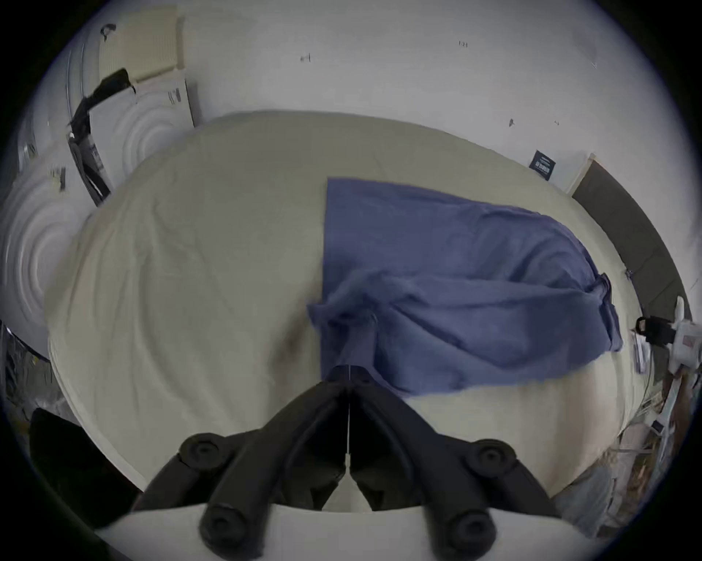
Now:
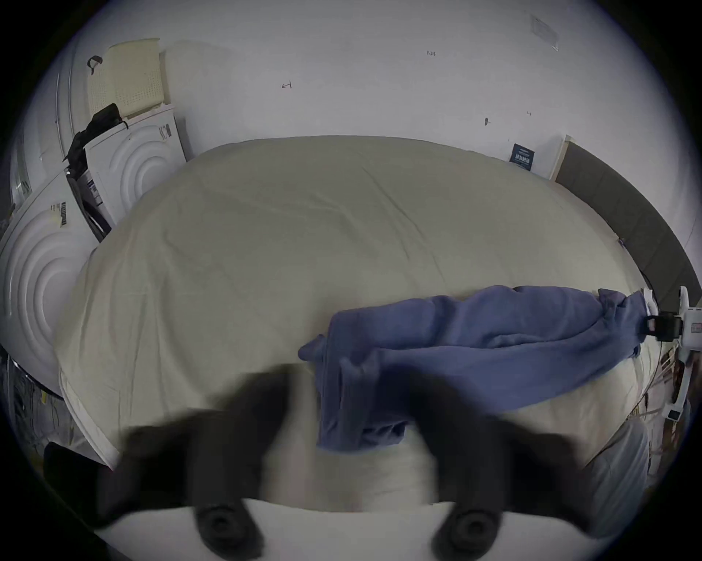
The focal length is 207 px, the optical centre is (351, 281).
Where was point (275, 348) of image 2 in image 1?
[243, 347]
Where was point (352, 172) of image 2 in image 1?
[359, 155]
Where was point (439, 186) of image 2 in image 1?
[451, 182]
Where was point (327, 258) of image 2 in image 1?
[312, 251]
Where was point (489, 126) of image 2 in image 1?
[513, 128]
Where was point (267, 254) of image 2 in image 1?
[250, 240]
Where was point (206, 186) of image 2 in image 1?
[205, 156]
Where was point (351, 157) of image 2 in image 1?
[361, 139]
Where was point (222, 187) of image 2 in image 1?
[221, 159]
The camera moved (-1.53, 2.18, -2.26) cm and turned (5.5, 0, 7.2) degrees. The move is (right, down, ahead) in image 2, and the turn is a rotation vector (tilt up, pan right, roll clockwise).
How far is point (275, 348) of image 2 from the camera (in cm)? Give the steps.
Match in image 1: (243, 347)
Lens distortion: too large to triangulate
Depth ≈ 17.2 cm
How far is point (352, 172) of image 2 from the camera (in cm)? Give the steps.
Match in image 1: (359, 155)
Lens distortion: too large to triangulate
Depth ≈ 42.0 cm
